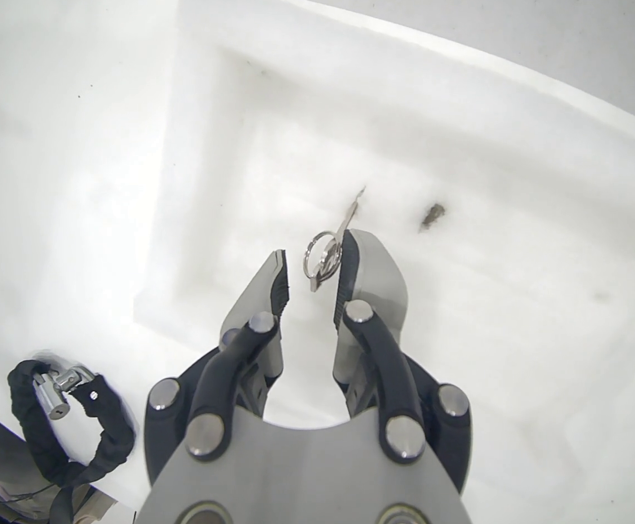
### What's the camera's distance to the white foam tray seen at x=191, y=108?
approx. 0.143 m

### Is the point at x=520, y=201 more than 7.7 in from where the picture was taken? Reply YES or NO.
NO

